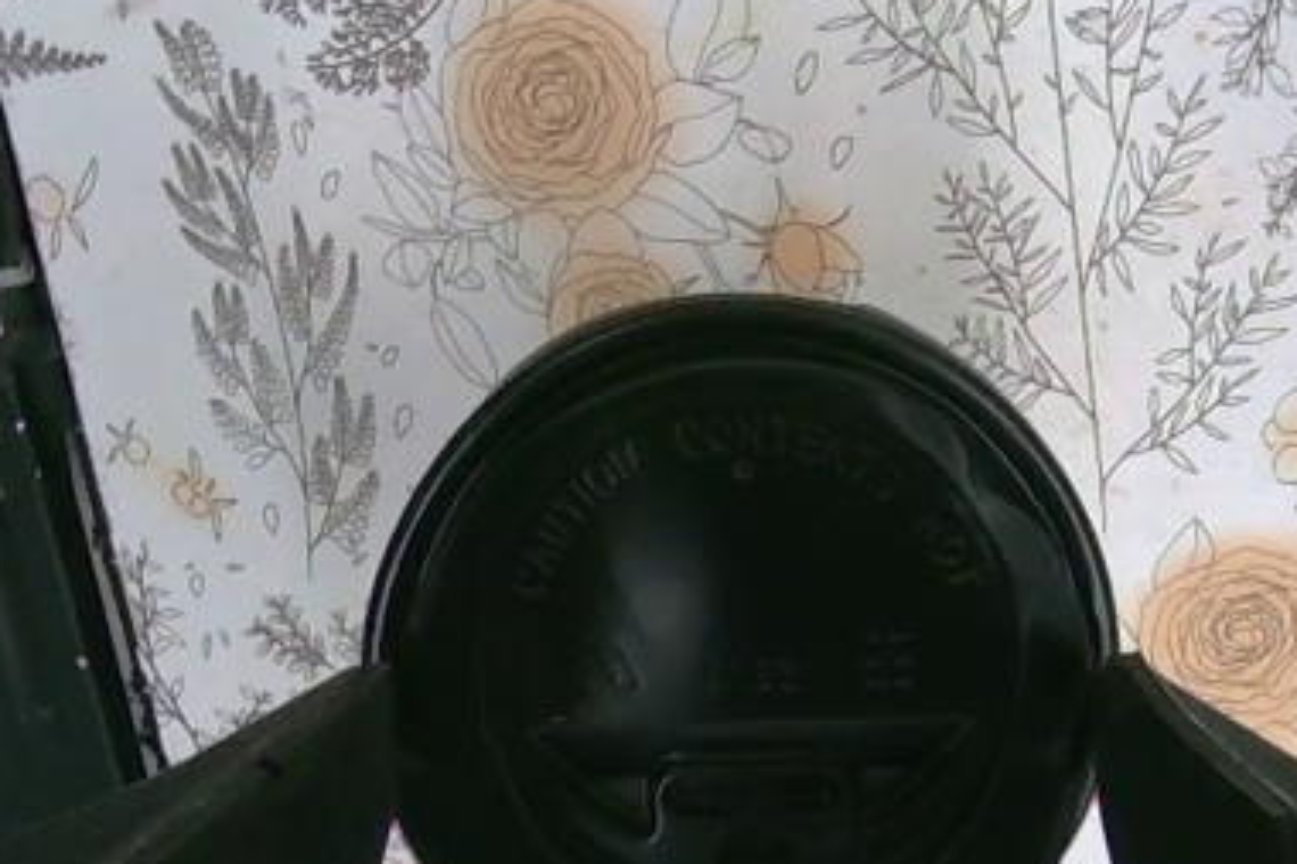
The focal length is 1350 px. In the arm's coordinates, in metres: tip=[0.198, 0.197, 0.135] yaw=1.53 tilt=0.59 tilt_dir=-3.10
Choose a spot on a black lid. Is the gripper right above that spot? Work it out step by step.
Black lid: at (742, 660)
Spot straight below the gripper: (748, 680)
Error right in the image ≈ 0.000 m
Error up in the image ≈ 0.003 m
Image right, in the arm's axes = (cos(yaw), sin(yaw)) = (cos(1.53), sin(1.53)) = (0.041, 0.999)
Image up, in the arm's axes = (-sin(yaw), cos(yaw)) = (-0.999, 0.041)
Move = error right · image right + error up · image up = 0.000 · (0.041, 0.999) + 0.003 · (-0.999, 0.041) = (-0.003, 0.000) m
New position = tip + move = (0.198, 0.197) + (-0.003, 0.000) = (0.195, 0.197) m
Length of the move = √((-0.003)² + 0.000²) = 0.003 m
Lined up (within 0.02 m)? 0.003 < 0.02, so yes
